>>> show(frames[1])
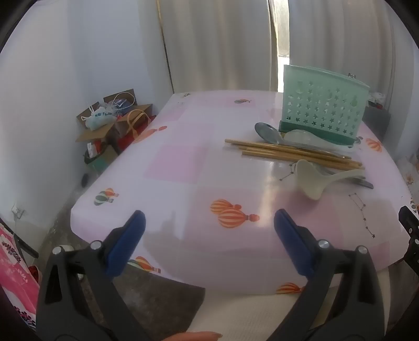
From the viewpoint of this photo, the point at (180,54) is 1.027 metres away.
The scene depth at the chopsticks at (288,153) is 0.249 metres.
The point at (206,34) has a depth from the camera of 0.901 metres.
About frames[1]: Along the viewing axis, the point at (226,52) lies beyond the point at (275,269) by 0.850 metres.
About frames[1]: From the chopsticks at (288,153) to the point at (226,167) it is 0.109 metres.
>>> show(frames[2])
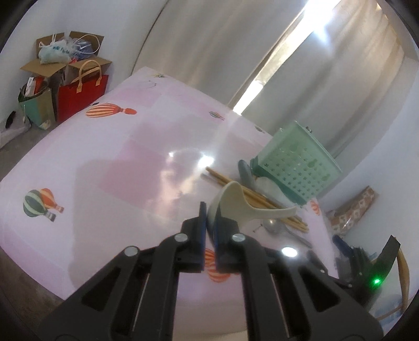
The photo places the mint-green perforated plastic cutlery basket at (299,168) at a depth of 0.300 metres.
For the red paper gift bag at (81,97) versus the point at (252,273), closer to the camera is the point at (252,273).
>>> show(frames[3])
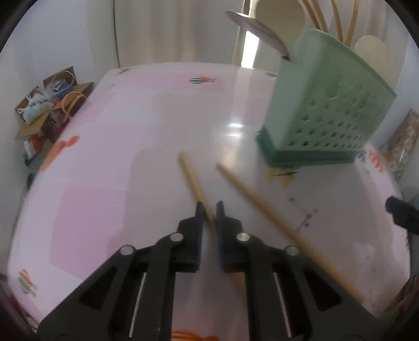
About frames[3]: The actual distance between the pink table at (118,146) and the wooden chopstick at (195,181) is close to 0.101 metres.
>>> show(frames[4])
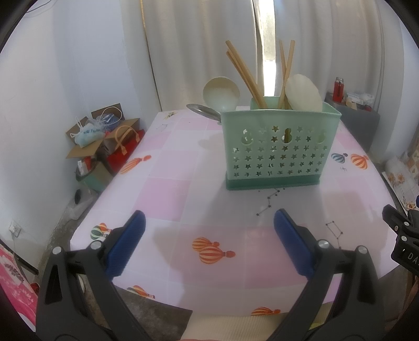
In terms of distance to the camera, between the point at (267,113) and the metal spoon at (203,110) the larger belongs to the metal spoon at (203,110).
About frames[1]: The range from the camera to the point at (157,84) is 1.031 metres.
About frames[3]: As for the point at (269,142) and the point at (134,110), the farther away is the point at (134,110).
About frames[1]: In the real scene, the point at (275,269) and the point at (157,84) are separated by 1.234 metres, point to point.
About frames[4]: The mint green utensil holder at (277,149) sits 0.221 metres from the camera.
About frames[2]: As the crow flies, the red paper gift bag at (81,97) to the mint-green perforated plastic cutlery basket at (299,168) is 1.026 metres.
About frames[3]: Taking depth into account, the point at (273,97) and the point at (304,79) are 0.053 metres apart.
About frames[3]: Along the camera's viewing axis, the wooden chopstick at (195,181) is 0.147 metres out.
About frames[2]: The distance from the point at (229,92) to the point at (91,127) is 1.056 metres.
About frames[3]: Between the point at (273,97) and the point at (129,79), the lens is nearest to the point at (273,97).
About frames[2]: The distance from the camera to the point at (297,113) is 1.109 metres.
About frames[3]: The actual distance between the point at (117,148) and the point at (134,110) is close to 0.077 metres.
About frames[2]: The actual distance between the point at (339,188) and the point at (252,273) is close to 1.754 metres.
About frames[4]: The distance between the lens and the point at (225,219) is 0.235 metres.
